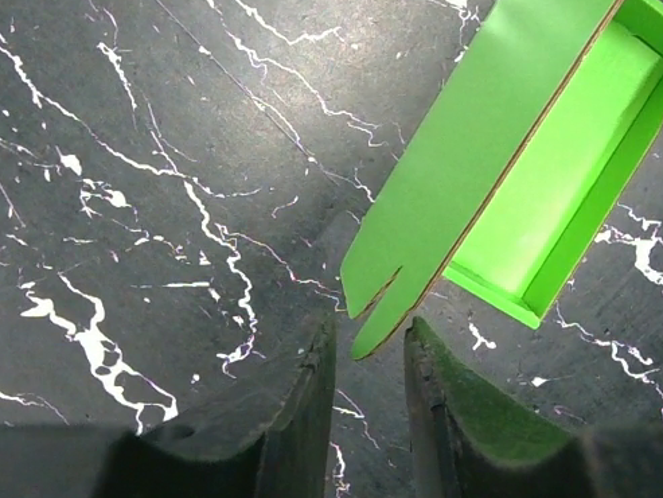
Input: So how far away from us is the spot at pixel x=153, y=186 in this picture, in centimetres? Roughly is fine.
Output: 24 centimetres
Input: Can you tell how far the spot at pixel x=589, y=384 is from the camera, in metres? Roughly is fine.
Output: 0.26 metres
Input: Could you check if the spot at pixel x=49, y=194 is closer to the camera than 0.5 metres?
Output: Yes
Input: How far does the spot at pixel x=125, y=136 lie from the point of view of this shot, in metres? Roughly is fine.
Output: 0.24 metres
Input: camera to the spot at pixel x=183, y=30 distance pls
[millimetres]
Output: 231 millimetres
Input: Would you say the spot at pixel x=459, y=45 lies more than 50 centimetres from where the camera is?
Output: No
